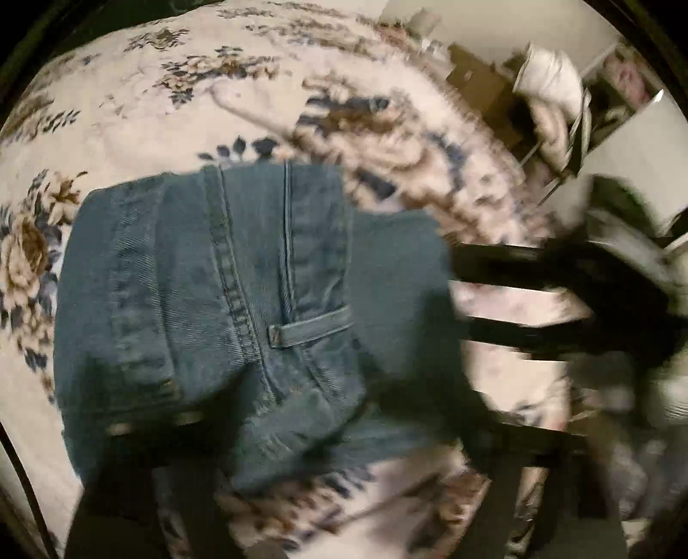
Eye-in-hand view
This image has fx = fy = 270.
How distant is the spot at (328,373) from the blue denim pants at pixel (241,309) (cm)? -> around 7.2 centimeters
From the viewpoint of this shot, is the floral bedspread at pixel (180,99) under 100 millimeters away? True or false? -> false
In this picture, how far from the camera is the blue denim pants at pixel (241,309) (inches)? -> around 6.3 inches
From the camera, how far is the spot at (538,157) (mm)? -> around 1159 millimeters
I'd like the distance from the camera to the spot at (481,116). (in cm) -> around 137.4 centimeters
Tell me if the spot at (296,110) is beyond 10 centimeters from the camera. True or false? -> true
